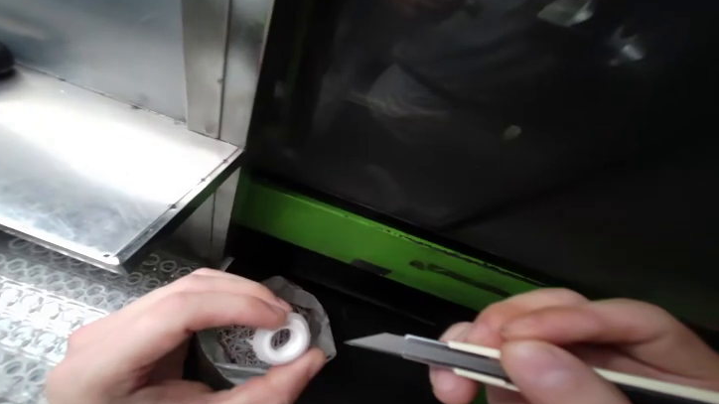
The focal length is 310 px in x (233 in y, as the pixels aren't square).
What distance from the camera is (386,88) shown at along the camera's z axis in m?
0.708

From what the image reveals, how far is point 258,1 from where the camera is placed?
0.159 meters

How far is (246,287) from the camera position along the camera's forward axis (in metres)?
0.129

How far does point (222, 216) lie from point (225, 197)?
54mm

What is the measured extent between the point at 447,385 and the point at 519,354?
31 millimetres

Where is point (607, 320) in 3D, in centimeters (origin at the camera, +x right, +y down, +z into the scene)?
(7.7, 5.0, 11.1)

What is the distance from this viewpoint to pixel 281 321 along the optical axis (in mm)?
121

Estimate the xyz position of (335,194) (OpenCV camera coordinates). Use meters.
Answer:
(-0.042, -0.017, 0.504)

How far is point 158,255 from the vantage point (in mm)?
492

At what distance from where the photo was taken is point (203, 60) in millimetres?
190

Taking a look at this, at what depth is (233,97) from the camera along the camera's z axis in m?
0.211

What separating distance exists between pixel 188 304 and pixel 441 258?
0.534 m

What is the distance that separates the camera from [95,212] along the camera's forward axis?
165 millimetres

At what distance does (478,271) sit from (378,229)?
0.695 ft

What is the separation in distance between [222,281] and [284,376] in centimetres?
5.7

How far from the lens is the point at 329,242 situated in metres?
0.629

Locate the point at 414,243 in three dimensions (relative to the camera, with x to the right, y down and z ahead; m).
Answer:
(0.093, 0.097, 0.565)
